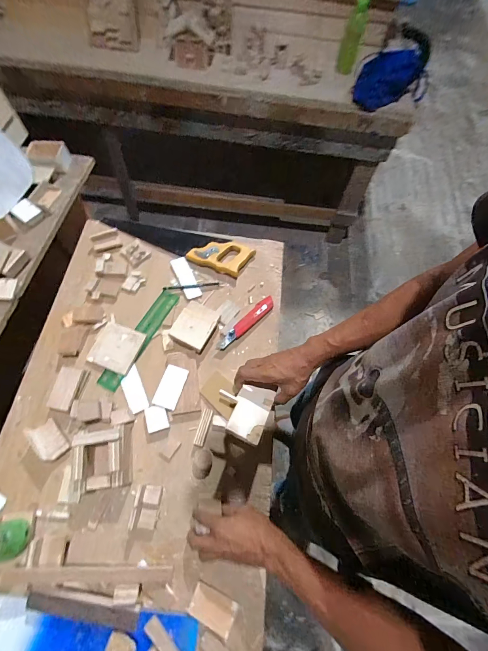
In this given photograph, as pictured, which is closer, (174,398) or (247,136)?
(174,398)

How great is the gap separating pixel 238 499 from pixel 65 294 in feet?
1.980

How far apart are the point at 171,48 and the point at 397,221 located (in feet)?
4.760

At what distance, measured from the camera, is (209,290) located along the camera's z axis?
0.734 metres

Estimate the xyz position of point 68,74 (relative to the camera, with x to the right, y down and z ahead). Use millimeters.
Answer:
(-687, -979, 1197)

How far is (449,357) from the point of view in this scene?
24.1 centimetres

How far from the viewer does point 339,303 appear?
64.17 inches

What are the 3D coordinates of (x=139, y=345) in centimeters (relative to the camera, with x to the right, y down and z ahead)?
(-22.4, 4.3, 65.7)

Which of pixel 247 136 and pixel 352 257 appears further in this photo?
pixel 352 257

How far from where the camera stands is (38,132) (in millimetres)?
1431

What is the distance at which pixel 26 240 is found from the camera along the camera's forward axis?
2.527ft

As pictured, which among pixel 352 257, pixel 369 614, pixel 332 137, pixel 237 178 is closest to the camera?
pixel 369 614

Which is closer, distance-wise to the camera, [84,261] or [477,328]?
[477,328]

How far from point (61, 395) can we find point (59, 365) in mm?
74

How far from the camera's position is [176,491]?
55.8 centimetres

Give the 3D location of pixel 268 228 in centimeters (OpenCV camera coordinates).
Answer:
(15.1, -59.1, 186.6)

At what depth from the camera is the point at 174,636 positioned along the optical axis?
0.459 metres

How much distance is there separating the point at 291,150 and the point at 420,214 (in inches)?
41.84

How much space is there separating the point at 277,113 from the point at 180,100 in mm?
389

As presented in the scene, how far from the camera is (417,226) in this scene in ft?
6.089

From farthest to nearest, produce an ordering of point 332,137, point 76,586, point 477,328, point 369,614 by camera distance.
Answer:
point 332,137 > point 76,586 > point 369,614 > point 477,328

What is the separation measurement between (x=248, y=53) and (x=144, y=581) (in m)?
1.764

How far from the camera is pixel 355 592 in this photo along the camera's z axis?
358 millimetres
